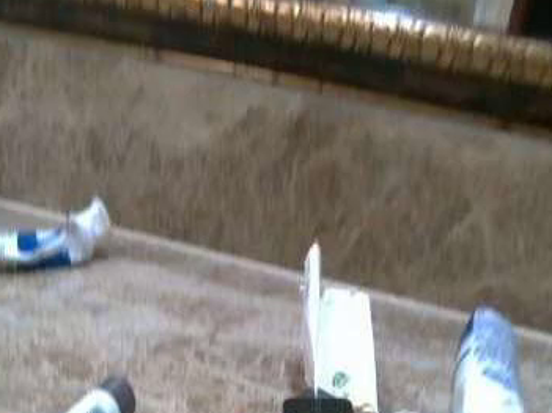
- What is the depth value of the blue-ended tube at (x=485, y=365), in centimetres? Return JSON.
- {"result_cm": 29.1}
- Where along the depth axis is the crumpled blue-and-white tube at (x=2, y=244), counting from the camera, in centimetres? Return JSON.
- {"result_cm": 40.2}
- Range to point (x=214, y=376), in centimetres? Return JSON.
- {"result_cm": 31.7}
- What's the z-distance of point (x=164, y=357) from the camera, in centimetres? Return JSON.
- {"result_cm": 32.5}
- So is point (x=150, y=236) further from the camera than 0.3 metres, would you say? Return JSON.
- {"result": true}
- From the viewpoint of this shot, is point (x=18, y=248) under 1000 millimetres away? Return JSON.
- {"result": true}
